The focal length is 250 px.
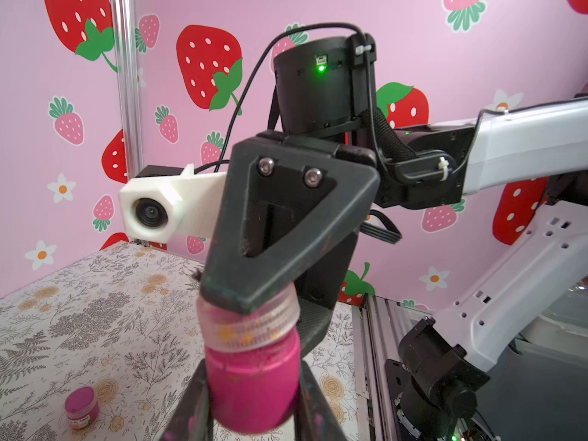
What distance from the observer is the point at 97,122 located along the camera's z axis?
55.6 cm

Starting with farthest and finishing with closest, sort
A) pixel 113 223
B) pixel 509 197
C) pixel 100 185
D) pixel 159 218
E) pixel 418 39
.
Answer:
pixel 113 223
pixel 100 185
pixel 509 197
pixel 418 39
pixel 159 218

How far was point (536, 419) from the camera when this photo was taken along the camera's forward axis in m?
0.43

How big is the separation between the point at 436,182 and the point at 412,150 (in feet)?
0.09

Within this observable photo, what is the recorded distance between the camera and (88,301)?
1.495 ft

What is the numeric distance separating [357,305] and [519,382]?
30.7cm

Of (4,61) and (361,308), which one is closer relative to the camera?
(4,61)

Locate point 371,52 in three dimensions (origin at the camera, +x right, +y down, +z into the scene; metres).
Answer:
(0.046, -0.096, 0.162)

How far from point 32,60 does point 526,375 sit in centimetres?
108.1

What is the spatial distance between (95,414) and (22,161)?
46.3 centimetres

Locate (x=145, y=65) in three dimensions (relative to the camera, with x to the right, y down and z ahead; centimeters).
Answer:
(-37.6, -36.6, 59.1)

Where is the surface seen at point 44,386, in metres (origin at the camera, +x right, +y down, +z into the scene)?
(-0.355, 0.222, 0.302)

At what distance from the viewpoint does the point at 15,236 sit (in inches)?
16.85

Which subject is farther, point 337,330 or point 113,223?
point 113,223

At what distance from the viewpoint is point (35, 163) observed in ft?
1.46

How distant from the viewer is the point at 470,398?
12.27 inches

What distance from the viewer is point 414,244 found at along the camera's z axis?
0.60 m

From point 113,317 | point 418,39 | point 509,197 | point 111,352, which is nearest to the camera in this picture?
point 111,352

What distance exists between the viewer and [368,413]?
39.1 cm

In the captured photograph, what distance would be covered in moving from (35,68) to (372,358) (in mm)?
828

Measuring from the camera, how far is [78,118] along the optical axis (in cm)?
51.2

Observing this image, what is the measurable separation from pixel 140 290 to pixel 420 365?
1.767ft

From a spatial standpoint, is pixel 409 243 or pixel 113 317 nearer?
pixel 113 317
